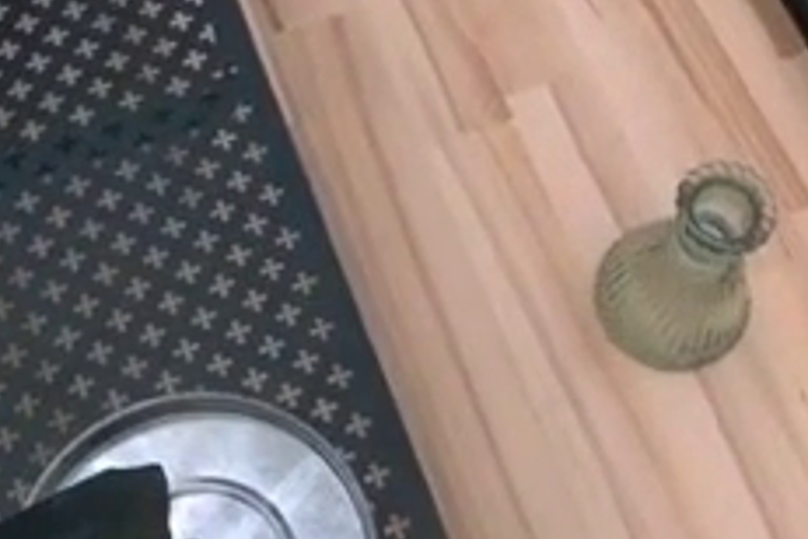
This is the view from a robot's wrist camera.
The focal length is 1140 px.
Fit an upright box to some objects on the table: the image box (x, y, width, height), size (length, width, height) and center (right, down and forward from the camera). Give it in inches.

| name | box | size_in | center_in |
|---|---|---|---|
| green glass vase | [595, 161, 182, 210] | [2.2, 2.2, 3.4] | [4.5, 0.2, 18.0] |

